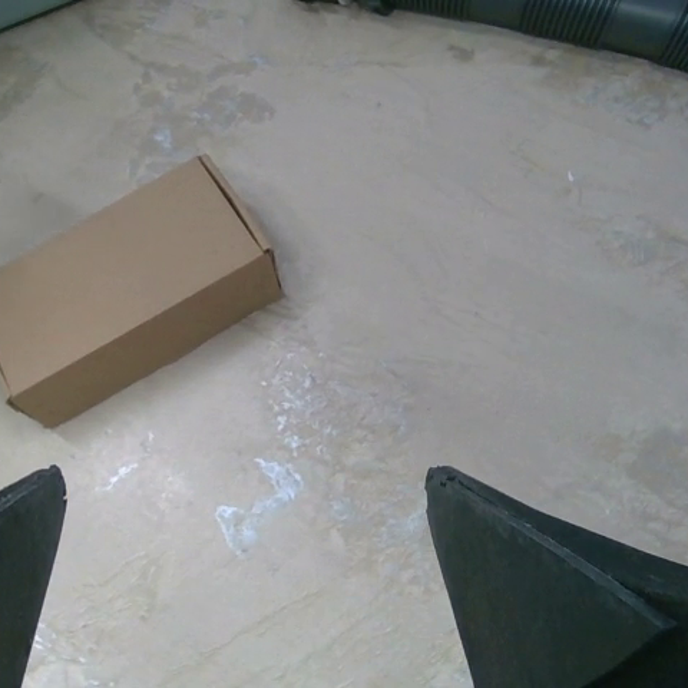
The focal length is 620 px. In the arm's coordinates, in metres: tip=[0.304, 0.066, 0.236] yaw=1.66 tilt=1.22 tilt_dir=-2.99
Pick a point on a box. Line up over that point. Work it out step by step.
Box: at (92, 311)
Spot straight below the gripper: (313, 552)
Gap right in the picture ≈ -0.124 m
Gap up in the picture ≈ 0.136 m
Picture right, in the arm's axes = (cos(yaw), sin(yaw)) = (cos(1.66), sin(1.66)) = (-0.089, 0.996)
Picture up, in the arm's axes = (-sin(yaw), cos(yaw)) = (-0.996, -0.089)
Move = gap right × picture right + gap up × picture up = -0.124 × (-0.089, 0.996) + 0.136 × (-0.996, -0.089) = (-0.124, -0.136) m
Target = tip + move = (0.304, 0.066) + (-0.124, -0.136) = (0.180, -0.070) m
Length of the move = √((-0.124)² + (-0.136)²) = 0.184 m
Lined up already (within 0.02 m)? 0.184 ≥ 0.02, so no
